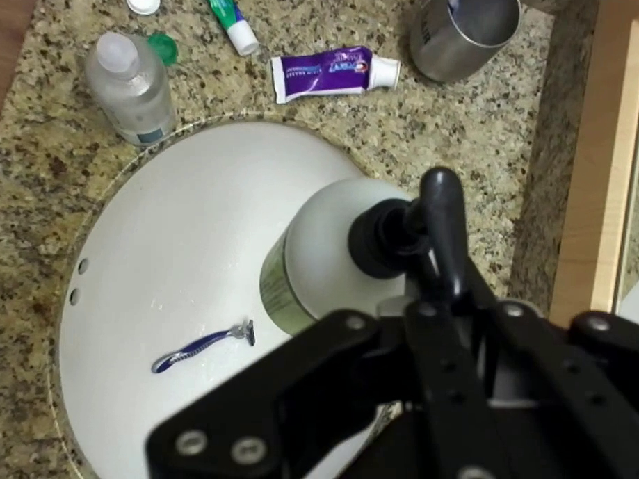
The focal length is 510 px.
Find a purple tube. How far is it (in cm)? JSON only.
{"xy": [331, 73], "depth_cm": 52.7}
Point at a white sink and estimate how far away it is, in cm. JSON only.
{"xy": [184, 214], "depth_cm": 52.0}
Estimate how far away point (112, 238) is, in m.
0.49
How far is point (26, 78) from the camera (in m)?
0.48
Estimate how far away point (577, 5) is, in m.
0.60
